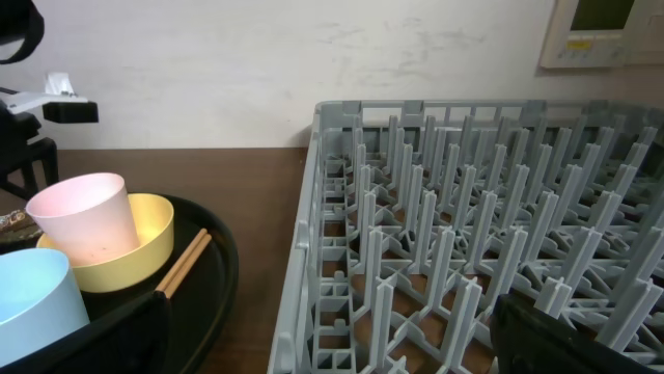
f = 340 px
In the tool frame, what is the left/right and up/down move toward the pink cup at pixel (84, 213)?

Aligning the claw with the pink cup at pixel (84, 213) in the gripper's own frame takes 213 millimetres to the left and 70 millimetres down.

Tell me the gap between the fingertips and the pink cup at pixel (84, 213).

The gap is 287 millimetres.

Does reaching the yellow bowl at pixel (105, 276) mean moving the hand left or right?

Left!

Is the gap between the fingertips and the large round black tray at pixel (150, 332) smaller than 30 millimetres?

Nope

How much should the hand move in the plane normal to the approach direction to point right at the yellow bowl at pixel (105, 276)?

In the end effector's frame, pointing the fingers straight at the yellow bowl at pixel (105, 276) calls for a shift of 204 millimetres to the left and 130 millimetres down.

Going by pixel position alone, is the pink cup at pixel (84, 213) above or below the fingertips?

In the picture, the pink cup at pixel (84, 213) is above the fingertips.

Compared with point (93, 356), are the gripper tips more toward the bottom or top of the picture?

The gripper tips are nearer the top of the picture than point (93, 356).

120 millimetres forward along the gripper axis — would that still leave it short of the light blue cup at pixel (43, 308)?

Nope

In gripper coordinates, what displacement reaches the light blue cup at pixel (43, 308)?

Shift 178 millimetres to the left, 84 millimetres down and 84 millimetres forward.

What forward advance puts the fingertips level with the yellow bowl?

Close to 168 millimetres.

